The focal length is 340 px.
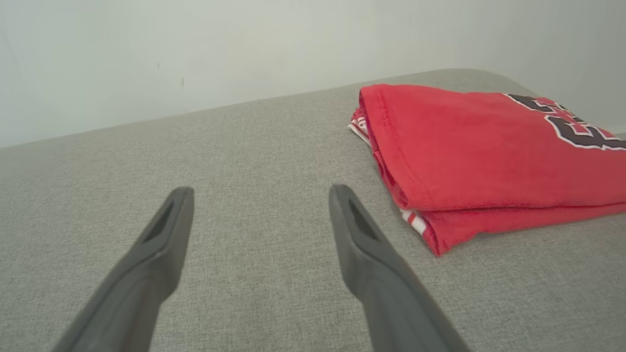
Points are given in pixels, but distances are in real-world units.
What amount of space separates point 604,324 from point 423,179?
127 millimetres

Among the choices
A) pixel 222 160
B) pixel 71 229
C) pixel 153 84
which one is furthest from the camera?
pixel 153 84

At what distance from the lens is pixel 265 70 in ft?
2.012

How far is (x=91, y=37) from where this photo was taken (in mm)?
534

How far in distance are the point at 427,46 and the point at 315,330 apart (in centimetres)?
57.2

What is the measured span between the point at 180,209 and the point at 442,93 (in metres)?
0.296

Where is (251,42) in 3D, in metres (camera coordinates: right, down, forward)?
(-0.106, -0.229, 0.582)

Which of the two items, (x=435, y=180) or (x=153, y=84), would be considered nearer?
(x=435, y=180)

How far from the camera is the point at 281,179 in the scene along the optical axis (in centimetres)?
30.5

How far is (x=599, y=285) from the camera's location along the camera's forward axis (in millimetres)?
216

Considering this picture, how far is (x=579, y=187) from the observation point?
255 mm

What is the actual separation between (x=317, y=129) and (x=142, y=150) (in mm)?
201

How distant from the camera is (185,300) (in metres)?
0.215

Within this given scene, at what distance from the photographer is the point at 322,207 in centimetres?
27.3

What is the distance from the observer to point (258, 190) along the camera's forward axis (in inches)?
11.54

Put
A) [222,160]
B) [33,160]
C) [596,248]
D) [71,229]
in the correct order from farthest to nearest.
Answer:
[33,160] → [222,160] → [71,229] → [596,248]

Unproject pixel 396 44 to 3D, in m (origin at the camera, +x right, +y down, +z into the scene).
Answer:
(0.145, -0.231, 0.622)

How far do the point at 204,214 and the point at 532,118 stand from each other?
28.1 centimetres

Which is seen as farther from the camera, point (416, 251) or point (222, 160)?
point (222, 160)

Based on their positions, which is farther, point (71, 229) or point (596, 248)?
point (71, 229)

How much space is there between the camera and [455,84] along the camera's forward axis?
471 millimetres

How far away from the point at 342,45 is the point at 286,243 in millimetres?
461

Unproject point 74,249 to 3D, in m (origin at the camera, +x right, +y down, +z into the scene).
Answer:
(-0.191, 0.059, 0.250)
